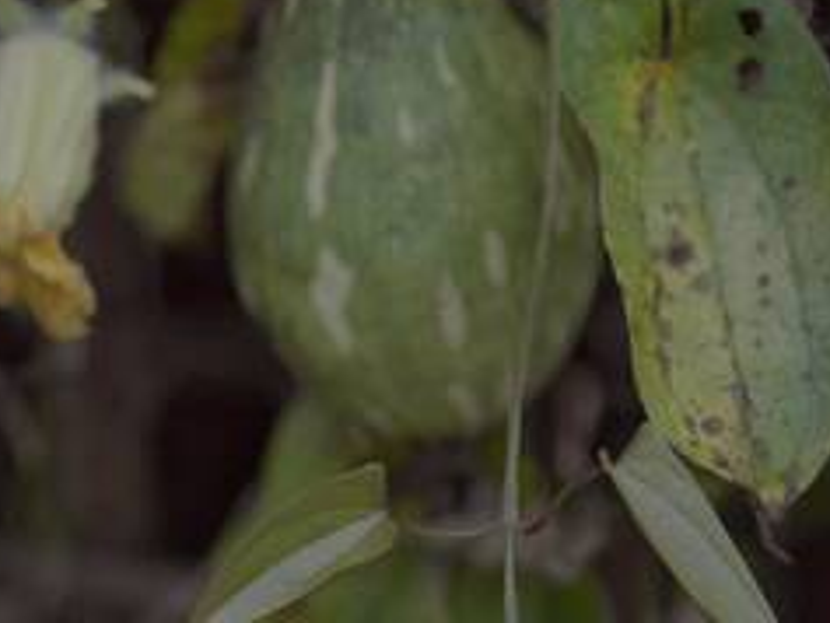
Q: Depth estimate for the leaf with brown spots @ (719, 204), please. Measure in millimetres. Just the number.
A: 981
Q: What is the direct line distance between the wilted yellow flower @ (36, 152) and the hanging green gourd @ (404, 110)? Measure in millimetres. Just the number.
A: 87
